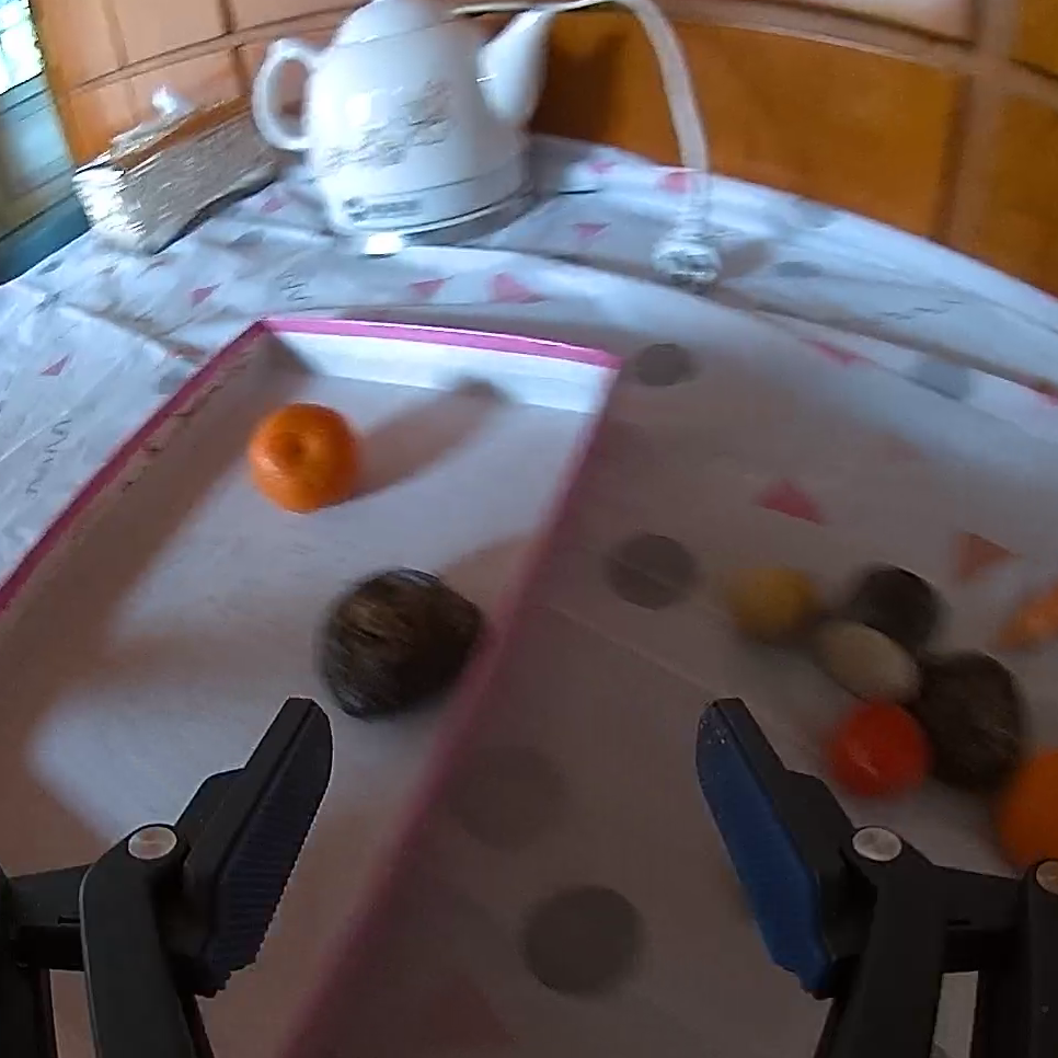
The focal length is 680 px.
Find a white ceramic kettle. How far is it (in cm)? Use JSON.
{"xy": [407, 125], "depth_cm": 35.4}
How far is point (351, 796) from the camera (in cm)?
17.5
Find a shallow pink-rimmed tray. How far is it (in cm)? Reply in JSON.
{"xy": [527, 573], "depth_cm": 18.9}
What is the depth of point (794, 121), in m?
0.346
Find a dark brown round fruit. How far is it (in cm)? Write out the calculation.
Location: (399, 642)
Edge pixels: (343, 712), (439, 580)
Apparent size = sqrt((439 - 343)^2 + (712 - 580)^2) = 163 px
Real size: about 4.7 cm
Distance from the camera = focal length * real size / apparent size = 680 * 4.7 / 163 = 19.6 cm
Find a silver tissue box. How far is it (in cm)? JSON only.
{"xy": [176, 184], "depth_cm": 49.9}
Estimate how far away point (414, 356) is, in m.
0.294
